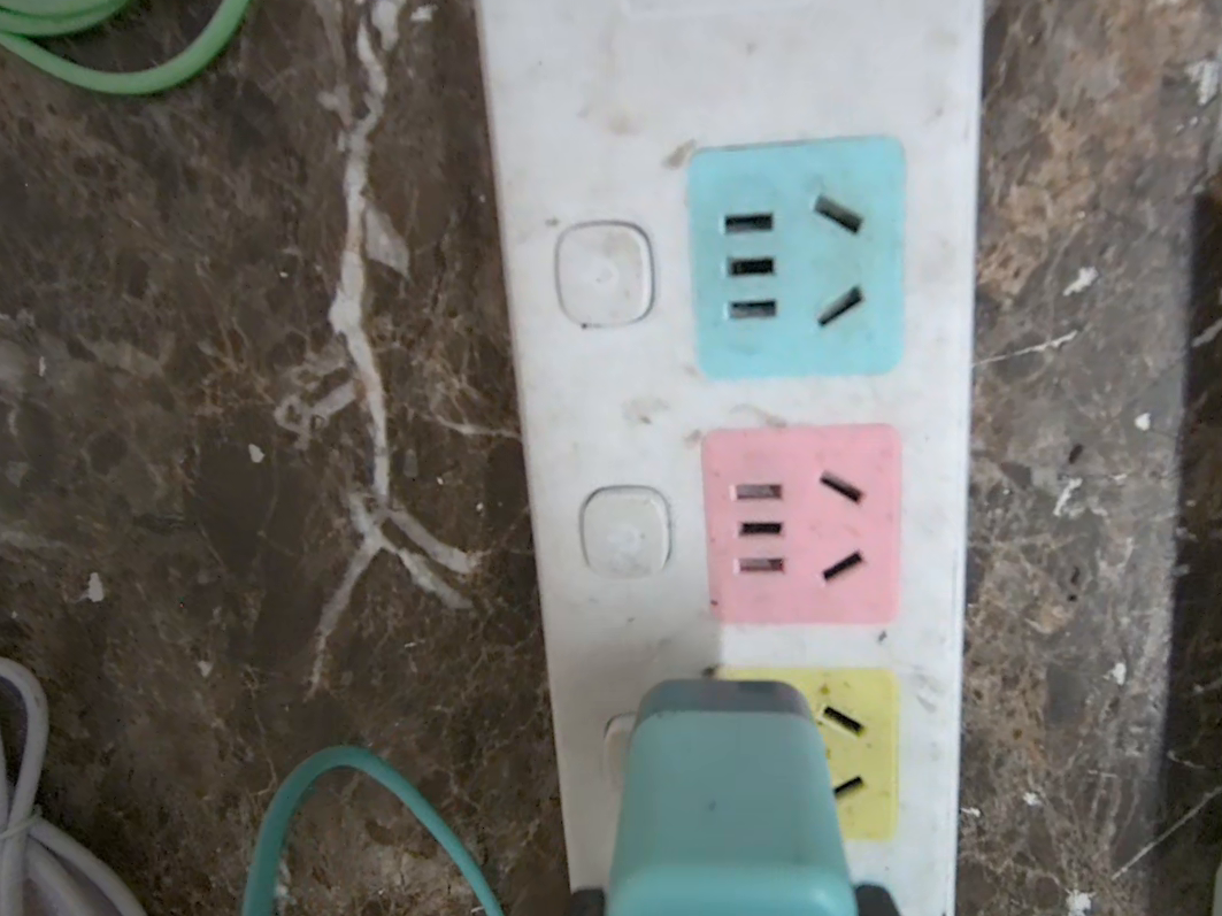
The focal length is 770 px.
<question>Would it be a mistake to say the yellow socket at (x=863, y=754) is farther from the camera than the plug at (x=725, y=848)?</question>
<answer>no</answer>
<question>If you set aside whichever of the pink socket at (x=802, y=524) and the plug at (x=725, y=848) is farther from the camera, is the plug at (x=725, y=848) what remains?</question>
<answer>yes</answer>
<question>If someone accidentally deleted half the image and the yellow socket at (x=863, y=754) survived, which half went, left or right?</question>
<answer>left</answer>
